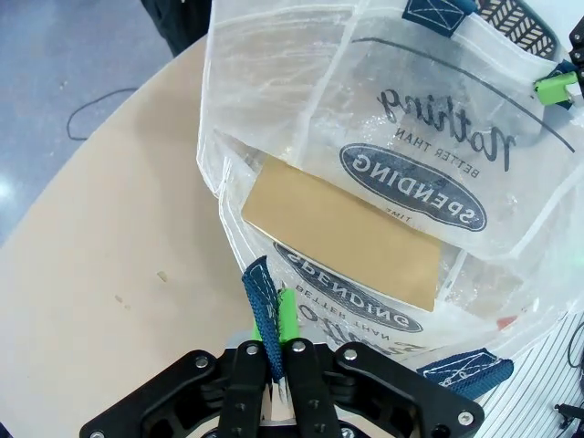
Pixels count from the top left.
For the log: distance between pixel [70, 67] and pixel [100, 241], in m?
Answer:
1.62 m
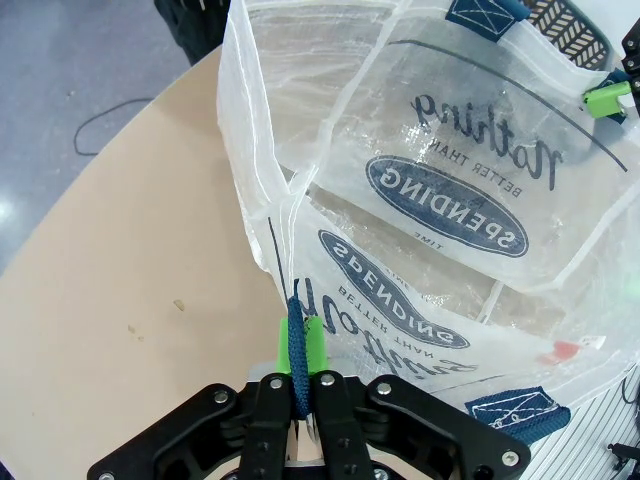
For the log: distance between pixel [113, 331] and pixel [55, 313], in m?
Answer:
0.08 m
